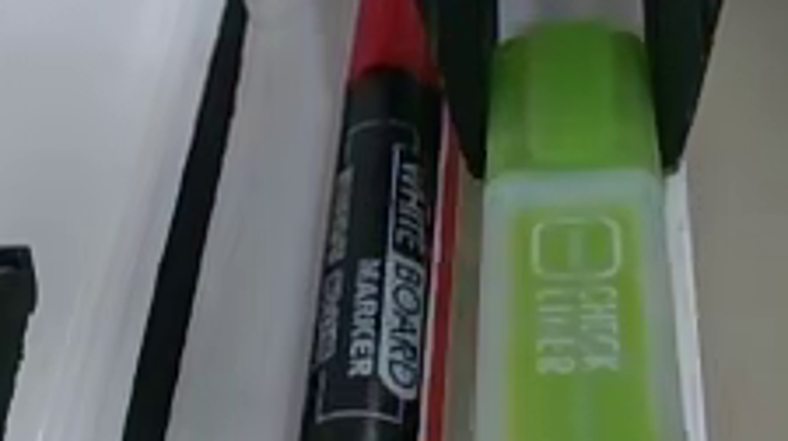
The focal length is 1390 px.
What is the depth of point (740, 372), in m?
0.21
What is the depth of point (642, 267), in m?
0.20
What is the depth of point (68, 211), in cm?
22.5
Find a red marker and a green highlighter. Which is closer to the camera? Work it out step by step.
Red marker: pixel (372, 278), depth ≈ 22.8 cm
Green highlighter: pixel (583, 383), depth ≈ 19.1 cm
Depths: 19.1 < 22.8
Closer to the camera: green highlighter
